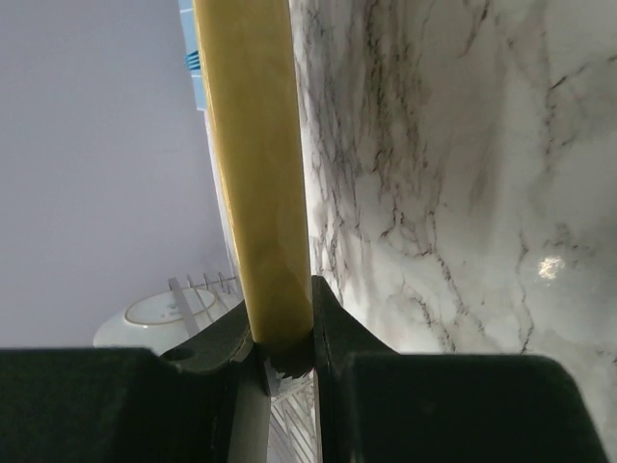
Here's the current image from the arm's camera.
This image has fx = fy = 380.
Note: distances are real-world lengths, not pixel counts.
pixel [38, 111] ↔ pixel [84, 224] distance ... 0.175 m.
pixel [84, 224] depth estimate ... 0.598 m.
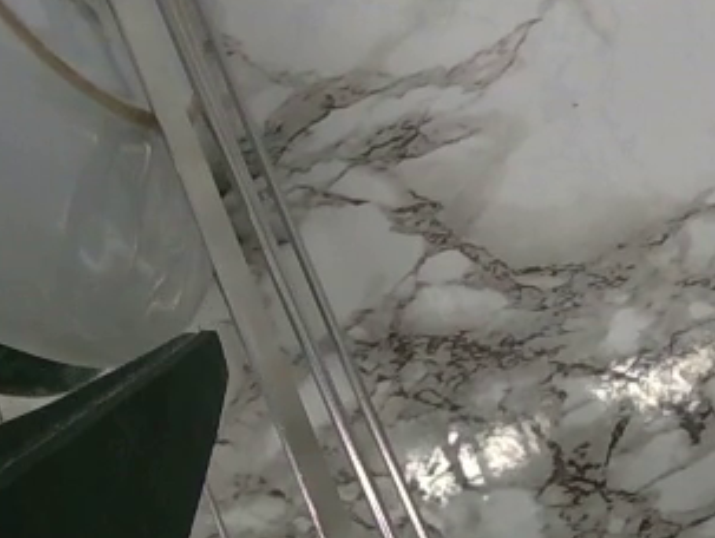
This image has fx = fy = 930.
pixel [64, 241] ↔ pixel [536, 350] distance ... 0.147 m.
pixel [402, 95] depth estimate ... 0.311 m.
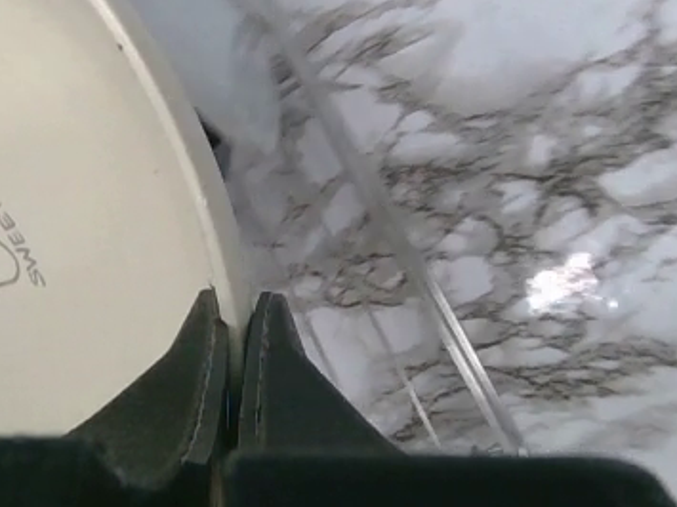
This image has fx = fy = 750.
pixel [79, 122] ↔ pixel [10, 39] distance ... 0.024 m.
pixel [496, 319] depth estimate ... 0.355 m.
